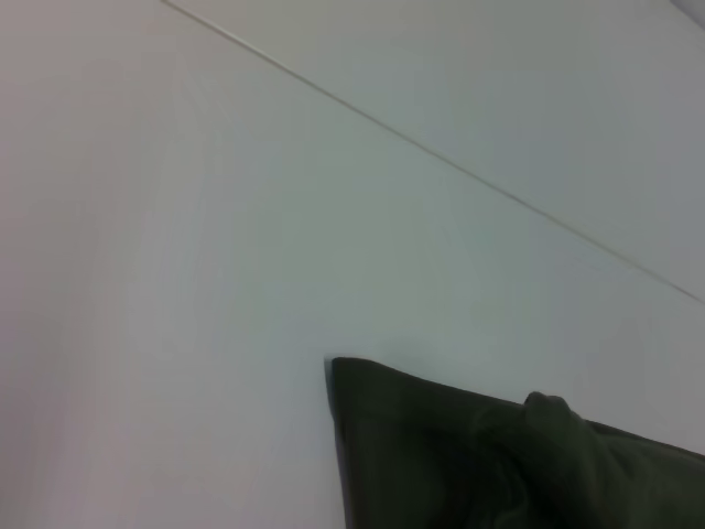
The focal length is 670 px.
- Pixel column 698, row 41 and pixel column 389, row 452: which is further from the camera?
- Pixel column 698, row 41
- Where along the depth axis is the shirt at column 495, row 463, counting from the camera, in millimetres?
- 245 mm
- the depth at pixel column 324, row 95, in millimetres?
- 323 mm
- As seen in the photo, which lies farther from the camera: pixel column 335, row 401 or pixel column 565, row 32?
- Pixel column 565, row 32
- From this vantage point, how far off is pixel column 529, row 295, in millimetres?
- 330 mm
- how far away is pixel column 529, row 295 from the shirt at column 495, row 463
(Unit: millimetres)
- 109 mm
- Please report the distance between the lens and pixel column 26, row 418. (Unit: millimetres)
- 170 mm
- Say how far pixel column 698, row 41 is from pixel column 324, row 95. (Unit: millimetres)
- 750 mm
